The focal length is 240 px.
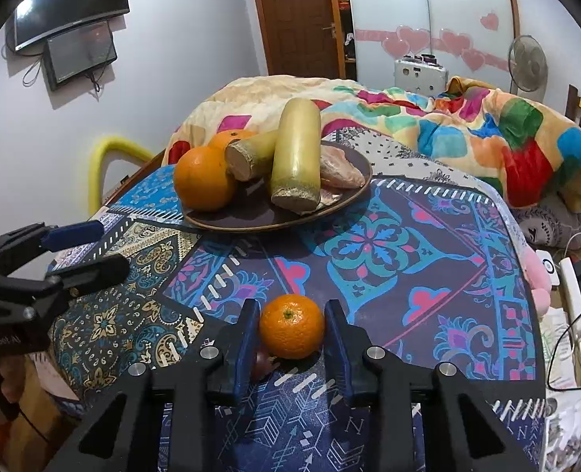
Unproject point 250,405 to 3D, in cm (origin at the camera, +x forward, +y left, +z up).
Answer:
(9.8, 2.0, -8.3)

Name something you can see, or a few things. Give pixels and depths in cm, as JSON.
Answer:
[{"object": "small tangerine", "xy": [292, 326], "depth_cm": 10.5}, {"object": "brown plate", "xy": [347, 196], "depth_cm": 18.4}, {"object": "dark grape", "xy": [262, 363], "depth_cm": 10.6}]

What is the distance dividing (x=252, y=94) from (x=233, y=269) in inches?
26.55

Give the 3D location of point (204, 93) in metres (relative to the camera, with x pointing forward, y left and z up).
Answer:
(1.597, 0.676, 1.137)

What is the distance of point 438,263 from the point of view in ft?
0.496

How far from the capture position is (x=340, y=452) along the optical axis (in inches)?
3.00

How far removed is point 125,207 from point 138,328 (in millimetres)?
230

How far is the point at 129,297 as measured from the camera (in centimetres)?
16.3

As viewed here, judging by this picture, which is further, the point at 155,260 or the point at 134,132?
the point at 134,132

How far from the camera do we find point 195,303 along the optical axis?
0.154 m

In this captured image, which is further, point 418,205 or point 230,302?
point 418,205

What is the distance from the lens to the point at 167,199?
10.97 inches

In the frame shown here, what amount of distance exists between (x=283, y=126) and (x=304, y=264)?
0.374 ft

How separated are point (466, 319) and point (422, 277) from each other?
0.140 ft

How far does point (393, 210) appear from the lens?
200 mm

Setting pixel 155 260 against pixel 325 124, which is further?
pixel 325 124

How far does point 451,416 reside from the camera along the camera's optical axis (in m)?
0.041

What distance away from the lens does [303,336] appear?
0.104 metres
